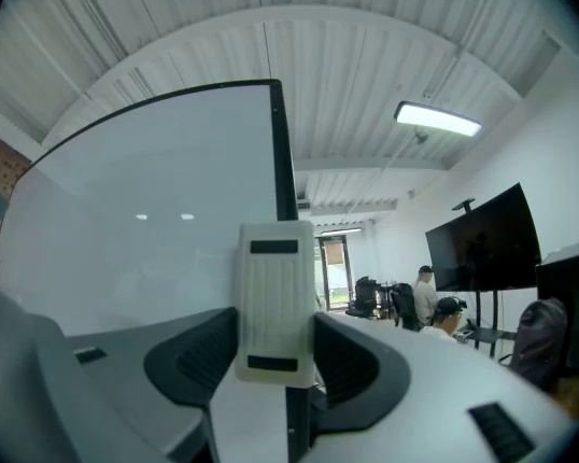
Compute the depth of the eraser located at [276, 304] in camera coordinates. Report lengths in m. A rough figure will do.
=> The depth is 0.09 metres.
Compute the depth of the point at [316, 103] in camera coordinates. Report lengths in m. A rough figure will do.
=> The depth is 1.38 metres.
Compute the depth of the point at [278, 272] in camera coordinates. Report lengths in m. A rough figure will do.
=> The depth is 0.10 metres.
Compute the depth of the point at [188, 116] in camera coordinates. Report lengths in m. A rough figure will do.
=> The depth is 0.18 metres.
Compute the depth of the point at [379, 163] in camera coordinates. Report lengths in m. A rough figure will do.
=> The depth is 2.22 metres.
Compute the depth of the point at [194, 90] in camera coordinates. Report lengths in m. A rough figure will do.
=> The depth is 0.20 metres.
